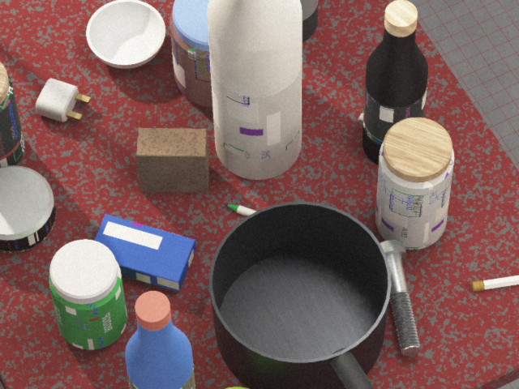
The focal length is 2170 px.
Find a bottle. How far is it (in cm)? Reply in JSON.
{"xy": [393, 78], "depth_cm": 206.2}
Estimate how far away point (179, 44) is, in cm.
215.5
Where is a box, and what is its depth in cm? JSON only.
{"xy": [147, 252], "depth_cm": 212.6}
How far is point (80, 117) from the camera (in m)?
2.214
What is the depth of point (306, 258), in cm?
213.9
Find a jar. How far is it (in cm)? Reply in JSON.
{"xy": [414, 182], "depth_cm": 203.5}
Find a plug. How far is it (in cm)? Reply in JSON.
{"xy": [59, 100], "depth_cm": 221.3}
